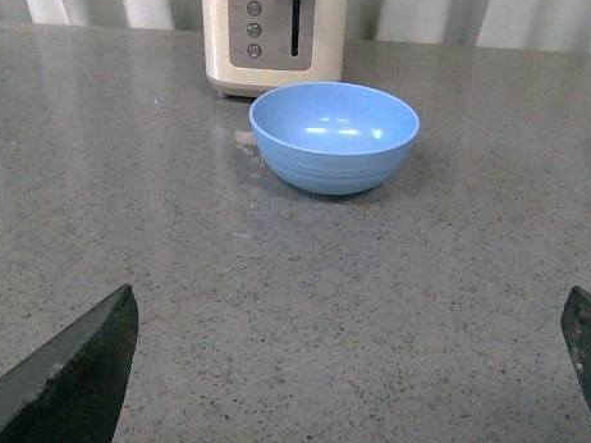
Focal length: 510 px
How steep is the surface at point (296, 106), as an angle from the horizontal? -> 70°
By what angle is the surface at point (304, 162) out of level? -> 76°
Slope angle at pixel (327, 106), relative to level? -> 72°
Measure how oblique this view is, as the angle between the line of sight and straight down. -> 55°
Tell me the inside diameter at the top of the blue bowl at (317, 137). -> 129 millimeters
